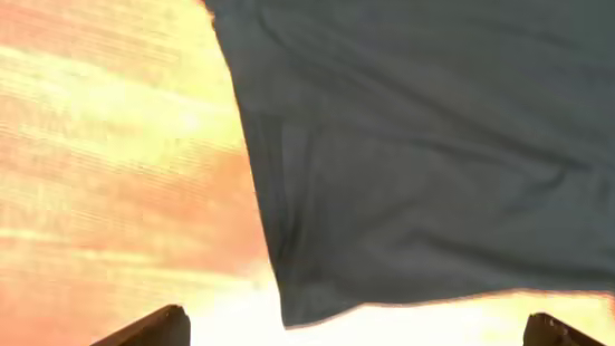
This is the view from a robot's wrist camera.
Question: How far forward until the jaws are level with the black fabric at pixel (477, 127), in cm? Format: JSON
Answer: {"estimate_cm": 29.9}

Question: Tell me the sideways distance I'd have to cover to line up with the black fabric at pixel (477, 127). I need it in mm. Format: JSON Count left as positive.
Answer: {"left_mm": -123}

